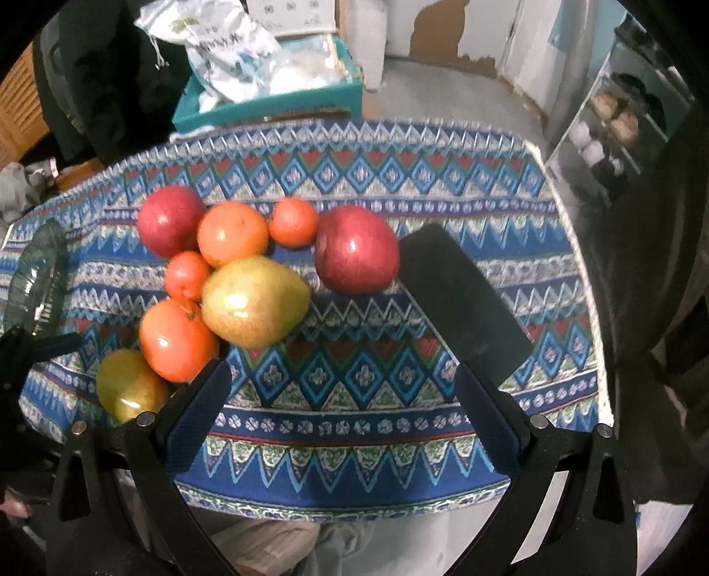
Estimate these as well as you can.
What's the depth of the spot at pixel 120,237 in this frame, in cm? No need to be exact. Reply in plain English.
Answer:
Its depth is about 24 centimetres.
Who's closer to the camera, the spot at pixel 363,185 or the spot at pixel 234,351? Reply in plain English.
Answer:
Pretty sure it's the spot at pixel 234,351.
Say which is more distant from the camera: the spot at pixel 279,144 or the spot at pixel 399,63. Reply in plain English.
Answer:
Looks like the spot at pixel 399,63.
